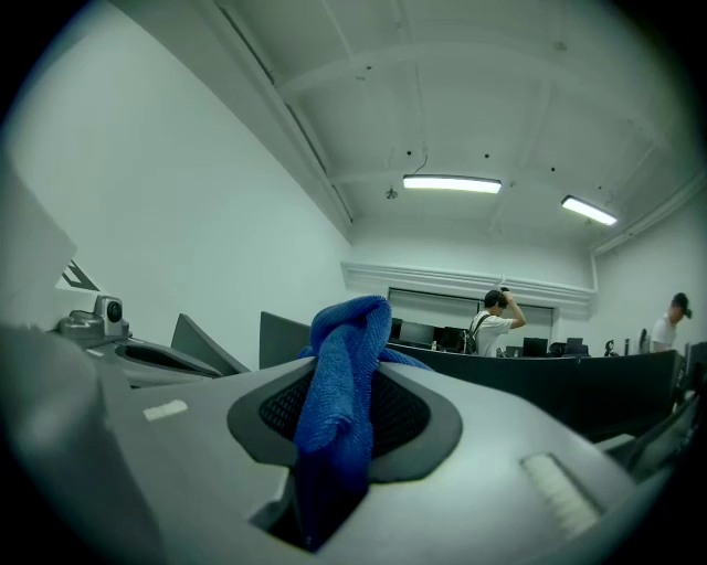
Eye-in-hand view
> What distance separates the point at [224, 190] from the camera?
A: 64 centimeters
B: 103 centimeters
B
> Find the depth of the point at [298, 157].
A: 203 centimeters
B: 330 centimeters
A
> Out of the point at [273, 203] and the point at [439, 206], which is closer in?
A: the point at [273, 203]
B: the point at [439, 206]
A
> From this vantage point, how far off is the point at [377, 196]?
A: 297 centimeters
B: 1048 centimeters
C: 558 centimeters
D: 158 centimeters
A
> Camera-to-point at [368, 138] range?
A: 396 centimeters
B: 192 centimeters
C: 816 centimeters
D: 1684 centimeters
B
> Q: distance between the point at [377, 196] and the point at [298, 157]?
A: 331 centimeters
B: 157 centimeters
B
